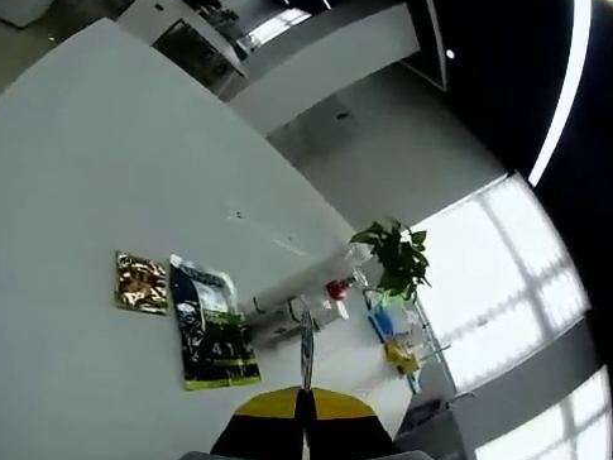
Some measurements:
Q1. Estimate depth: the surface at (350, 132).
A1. About 308 cm.

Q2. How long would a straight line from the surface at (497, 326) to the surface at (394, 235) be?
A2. About 180 cm.

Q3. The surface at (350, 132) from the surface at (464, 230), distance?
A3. About 173 cm.

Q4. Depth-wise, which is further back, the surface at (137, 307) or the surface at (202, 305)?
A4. The surface at (202, 305).

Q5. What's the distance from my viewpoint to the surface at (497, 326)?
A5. About 192 cm.

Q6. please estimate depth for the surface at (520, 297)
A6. About 190 cm.

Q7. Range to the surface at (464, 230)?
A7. About 233 cm.

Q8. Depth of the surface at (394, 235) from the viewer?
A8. About 117 cm.

